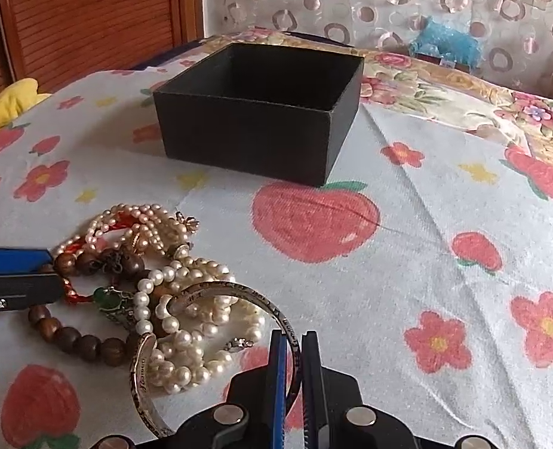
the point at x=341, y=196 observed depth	238 mm
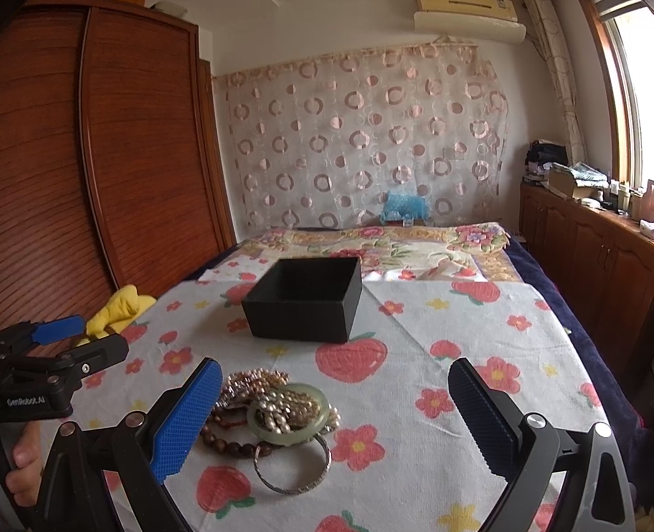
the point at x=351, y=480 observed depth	161 mm
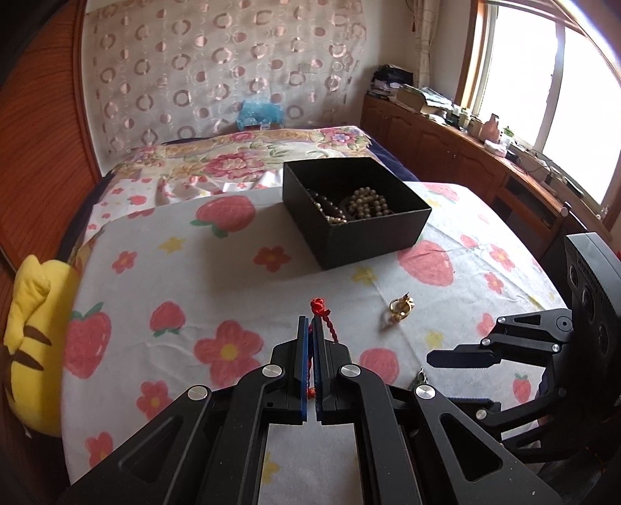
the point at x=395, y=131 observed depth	1625 mm
